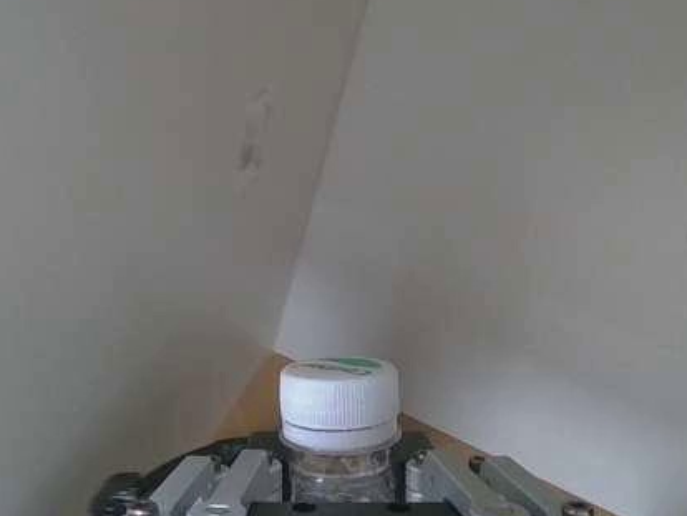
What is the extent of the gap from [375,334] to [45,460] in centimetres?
44.7

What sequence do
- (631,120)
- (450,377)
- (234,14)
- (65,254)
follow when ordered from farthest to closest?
(450,377) → (631,120) → (234,14) → (65,254)

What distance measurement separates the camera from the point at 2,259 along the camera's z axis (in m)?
0.224

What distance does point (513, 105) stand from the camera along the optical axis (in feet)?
1.799

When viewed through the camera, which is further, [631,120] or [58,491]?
[631,120]

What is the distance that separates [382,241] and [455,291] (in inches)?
3.48

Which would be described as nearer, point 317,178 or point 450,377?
point 317,178

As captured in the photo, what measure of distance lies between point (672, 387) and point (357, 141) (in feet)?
1.247

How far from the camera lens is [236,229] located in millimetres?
462

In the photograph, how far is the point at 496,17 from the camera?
51.9 cm

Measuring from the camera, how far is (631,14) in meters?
0.488

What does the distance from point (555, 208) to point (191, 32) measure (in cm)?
38.8

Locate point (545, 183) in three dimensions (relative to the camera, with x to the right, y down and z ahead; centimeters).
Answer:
(17.2, -6.3, 57.2)

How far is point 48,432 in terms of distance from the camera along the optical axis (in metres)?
0.311

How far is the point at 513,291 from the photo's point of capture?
0.637 metres

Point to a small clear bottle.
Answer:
(341, 399)

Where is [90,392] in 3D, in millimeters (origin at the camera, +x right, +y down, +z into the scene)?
(-137, 73, 340)

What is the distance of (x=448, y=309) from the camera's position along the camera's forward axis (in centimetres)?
67.4
